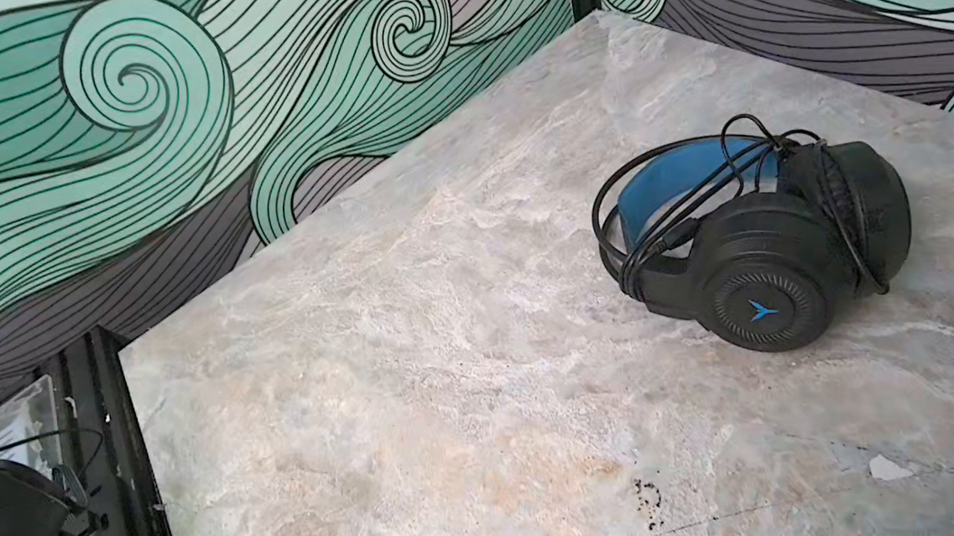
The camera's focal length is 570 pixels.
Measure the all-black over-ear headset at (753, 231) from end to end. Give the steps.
Physical span ≈ 25.3 cm
Endpoints: (597, 193), (899, 268)
Span in the image = √((899 − 597)² + (268 − 193)²) = 311 px
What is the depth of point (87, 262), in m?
0.605
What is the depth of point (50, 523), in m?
0.349
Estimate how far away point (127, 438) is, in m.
0.524
